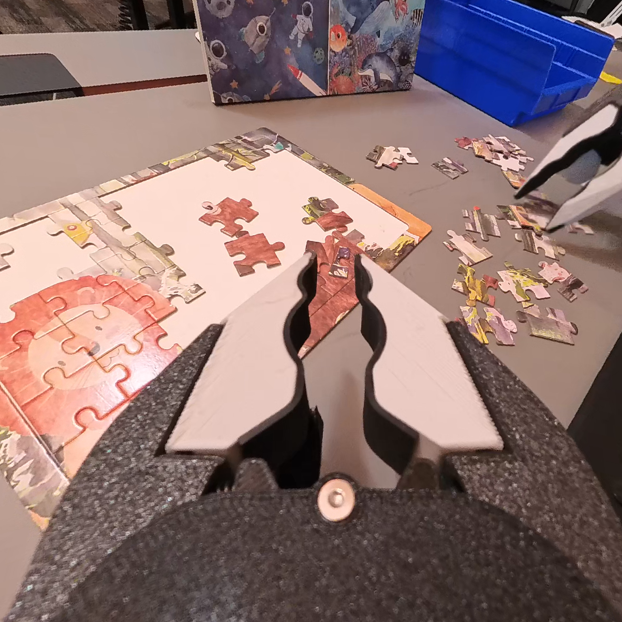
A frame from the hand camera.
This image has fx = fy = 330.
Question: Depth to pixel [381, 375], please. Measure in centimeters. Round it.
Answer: 8 cm.

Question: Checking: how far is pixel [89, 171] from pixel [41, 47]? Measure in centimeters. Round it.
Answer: 26 cm.

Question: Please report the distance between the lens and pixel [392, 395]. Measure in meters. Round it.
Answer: 0.07 m.

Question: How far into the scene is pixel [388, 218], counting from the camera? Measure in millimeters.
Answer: 284 mm.

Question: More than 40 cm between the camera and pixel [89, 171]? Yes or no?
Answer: No.

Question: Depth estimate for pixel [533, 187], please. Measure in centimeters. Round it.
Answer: 30 cm.

